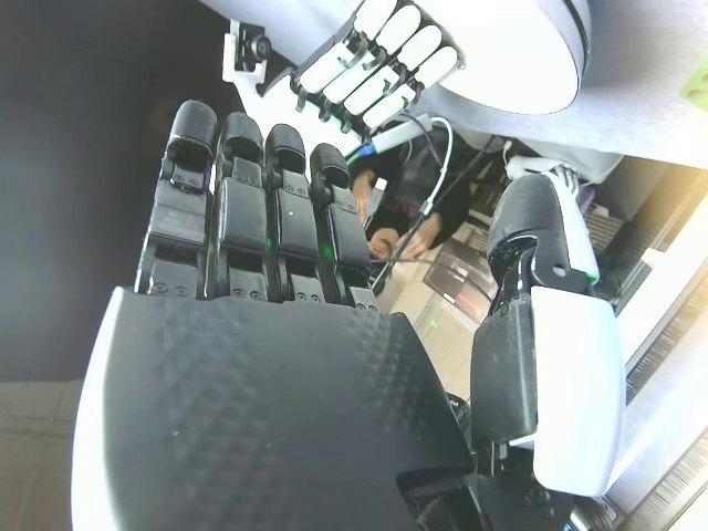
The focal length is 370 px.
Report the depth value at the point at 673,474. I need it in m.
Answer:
0.428 meters
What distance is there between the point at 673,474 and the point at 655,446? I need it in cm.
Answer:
3.4 centimeters
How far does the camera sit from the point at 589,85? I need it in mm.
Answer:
301 millimeters
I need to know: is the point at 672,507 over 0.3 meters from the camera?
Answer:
yes
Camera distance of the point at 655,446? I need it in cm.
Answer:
44.9 centimeters
